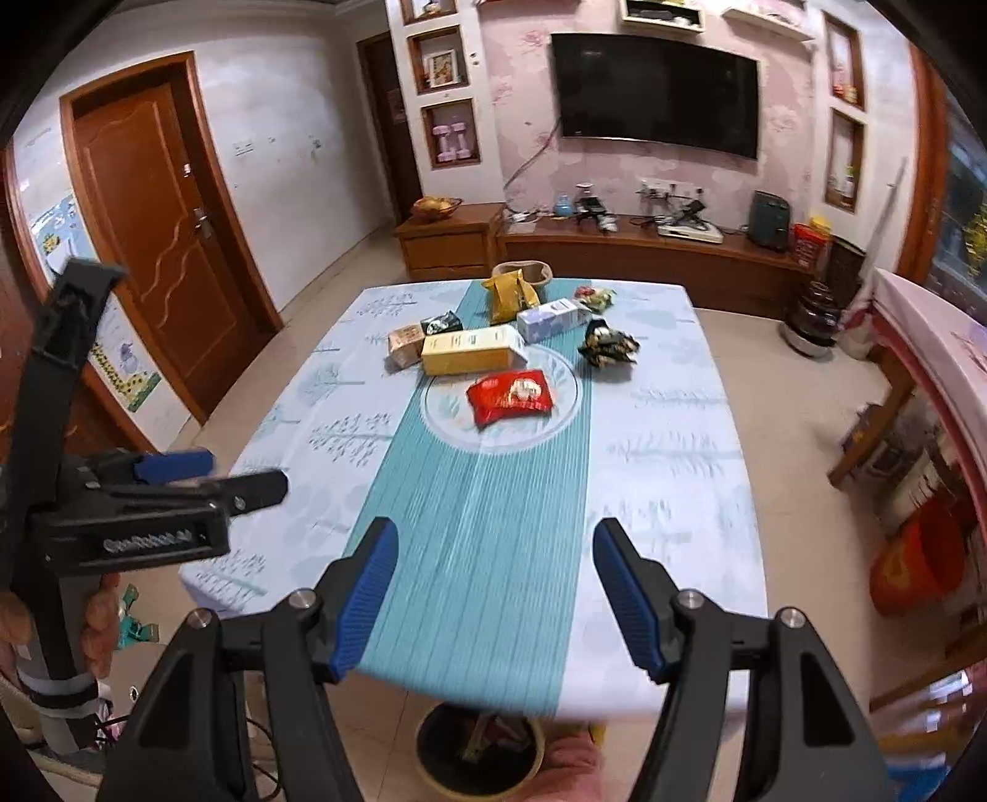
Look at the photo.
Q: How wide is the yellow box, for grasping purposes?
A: 5.7 centimeters
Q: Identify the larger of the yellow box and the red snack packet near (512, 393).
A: the yellow box
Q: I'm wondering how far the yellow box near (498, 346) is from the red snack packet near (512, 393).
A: 6.8 centimeters
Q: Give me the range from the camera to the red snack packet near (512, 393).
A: 44.5 centimeters
